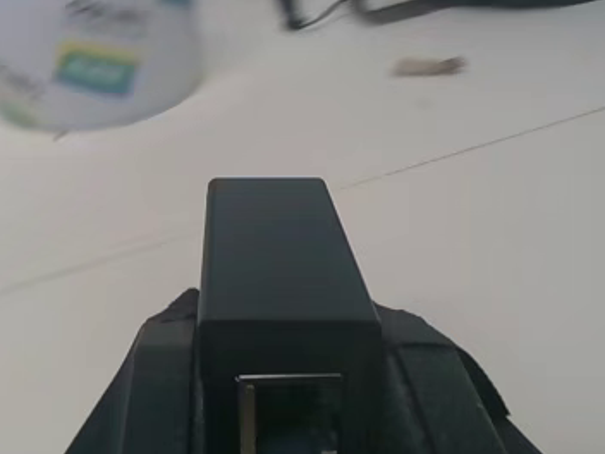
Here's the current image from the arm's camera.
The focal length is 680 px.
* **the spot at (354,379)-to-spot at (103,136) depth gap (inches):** 7
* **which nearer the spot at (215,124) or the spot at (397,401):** spot at (397,401)
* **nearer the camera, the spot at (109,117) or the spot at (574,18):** spot at (109,117)
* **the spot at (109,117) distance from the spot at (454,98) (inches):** 5
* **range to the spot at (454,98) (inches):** 11
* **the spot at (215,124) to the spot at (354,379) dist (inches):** 8
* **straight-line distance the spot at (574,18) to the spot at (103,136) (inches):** 9
